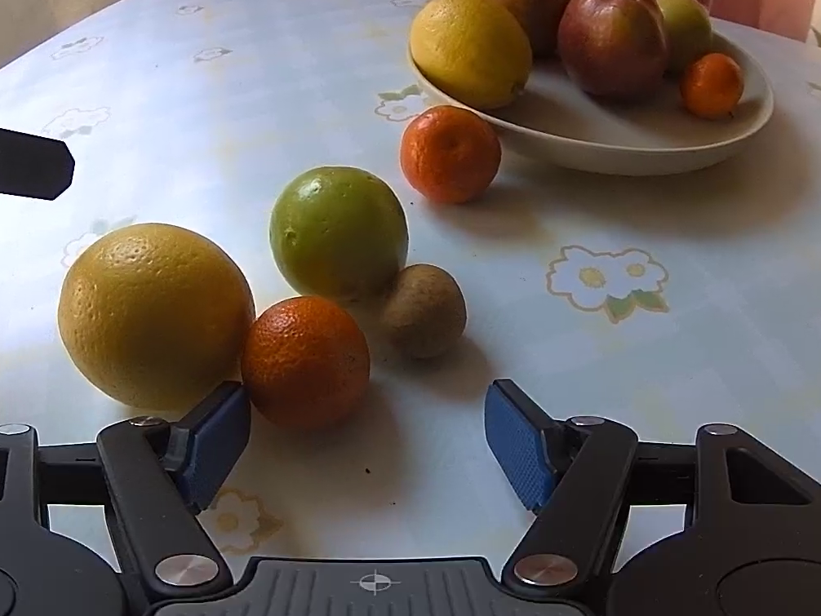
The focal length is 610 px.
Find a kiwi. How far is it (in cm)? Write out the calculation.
Position in the image: (425, 299)
Endpoints: (404, 358), (446, 272)
Apparent size = sqrt((446 - 404)^2 + (358 - 272)^2) = 96 px
Real size: about 2.9 cm
Depth = focal length * real size / apparent size = 610 * 2.9 / 96 = 18.4 cm
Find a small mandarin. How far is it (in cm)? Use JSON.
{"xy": [711, 85], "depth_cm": 25.9}
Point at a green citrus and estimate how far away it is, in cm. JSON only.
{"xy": [339, 232], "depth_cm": 18.3}
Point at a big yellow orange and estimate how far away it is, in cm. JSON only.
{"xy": [156, 316], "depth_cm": 14.7}
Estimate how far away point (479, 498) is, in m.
0.151
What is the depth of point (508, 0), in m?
0.303
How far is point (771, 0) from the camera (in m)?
0.465
